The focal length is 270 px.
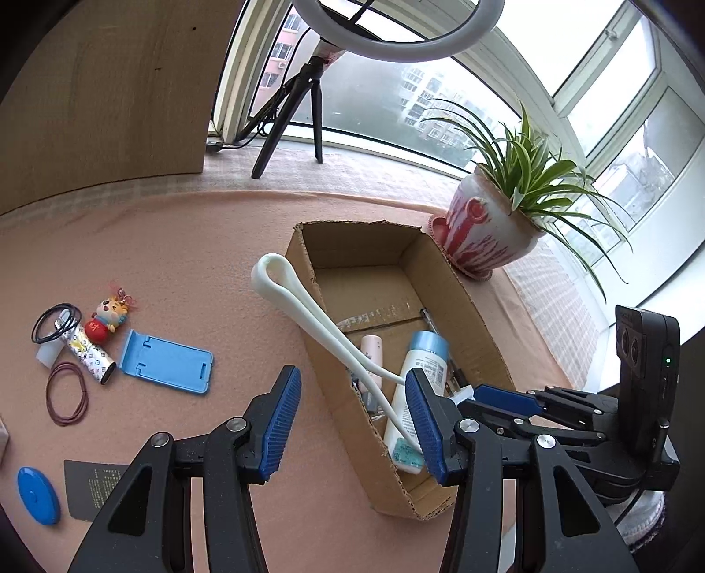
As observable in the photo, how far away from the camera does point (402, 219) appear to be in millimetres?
436

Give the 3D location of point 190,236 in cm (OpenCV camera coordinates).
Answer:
(-17.4, -6.8, 24.5)

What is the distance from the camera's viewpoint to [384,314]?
0.965ft

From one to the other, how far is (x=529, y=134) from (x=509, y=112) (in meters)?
0.525

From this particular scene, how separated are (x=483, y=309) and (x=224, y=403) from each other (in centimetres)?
38.1

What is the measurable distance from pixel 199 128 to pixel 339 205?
0.762 feet

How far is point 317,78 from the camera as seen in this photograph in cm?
28.6

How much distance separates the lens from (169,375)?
0.555 feet

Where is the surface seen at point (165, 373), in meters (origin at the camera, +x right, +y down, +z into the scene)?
(-0.146, 0.056, 0.168)

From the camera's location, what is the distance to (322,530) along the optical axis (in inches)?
6.09

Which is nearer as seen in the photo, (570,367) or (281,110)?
(281,110)

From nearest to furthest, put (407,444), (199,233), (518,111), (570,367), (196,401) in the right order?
(196,401), (407,444), (199,233), (570,367), (518,111)

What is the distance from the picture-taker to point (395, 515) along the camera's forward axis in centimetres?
15.3

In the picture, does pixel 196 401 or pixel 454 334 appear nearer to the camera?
pixel 196 401

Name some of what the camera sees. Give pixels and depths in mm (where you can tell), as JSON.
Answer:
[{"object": "open cardboard box", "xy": [463, 304], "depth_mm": 287}, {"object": "blue round case", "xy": [38, 494]}, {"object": "patterned tube", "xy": [90, 357]}, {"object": "black card", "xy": [93, 485]}, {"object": "blue phone stand", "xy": [168, 359], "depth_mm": 175}, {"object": "white looped massager", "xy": [282, 282]}]

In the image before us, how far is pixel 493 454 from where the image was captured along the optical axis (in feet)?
0.200

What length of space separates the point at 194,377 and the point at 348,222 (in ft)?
0.648

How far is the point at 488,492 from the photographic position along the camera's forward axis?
0.157 feet
